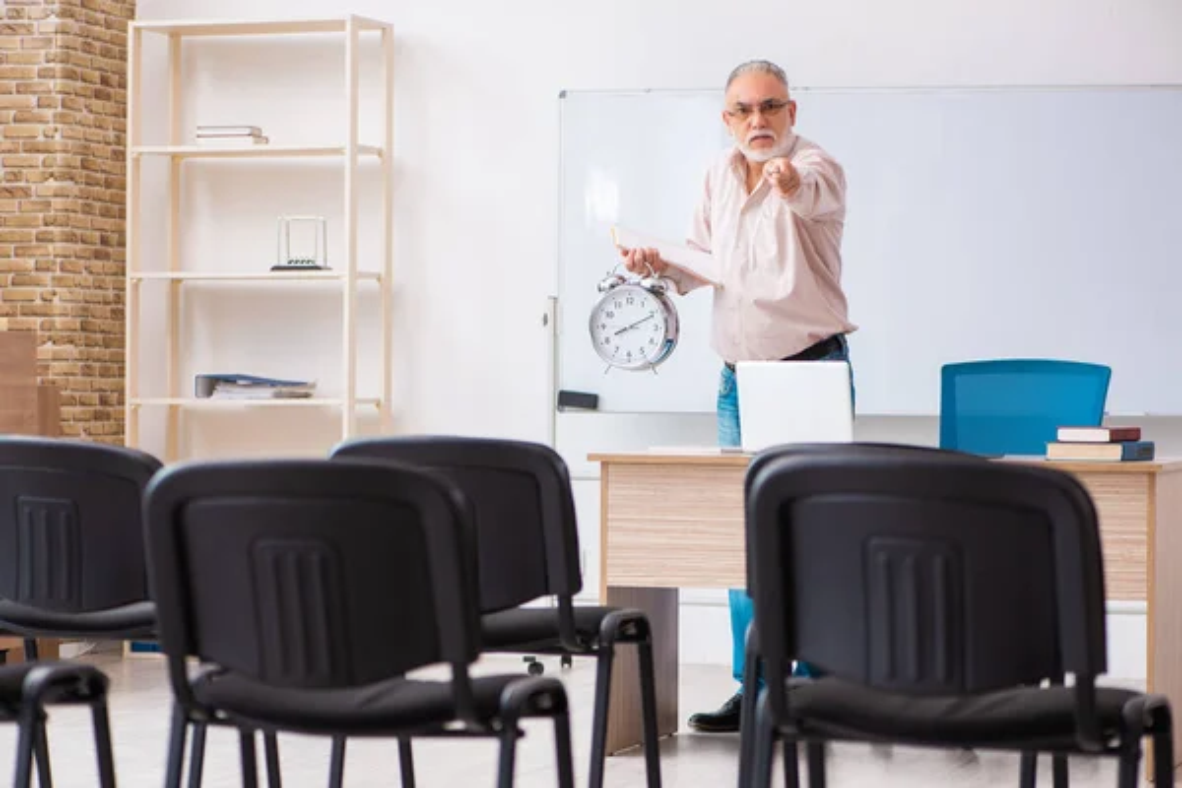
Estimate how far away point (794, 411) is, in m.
5.824
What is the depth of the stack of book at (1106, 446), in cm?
590.5
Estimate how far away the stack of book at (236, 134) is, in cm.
971.2
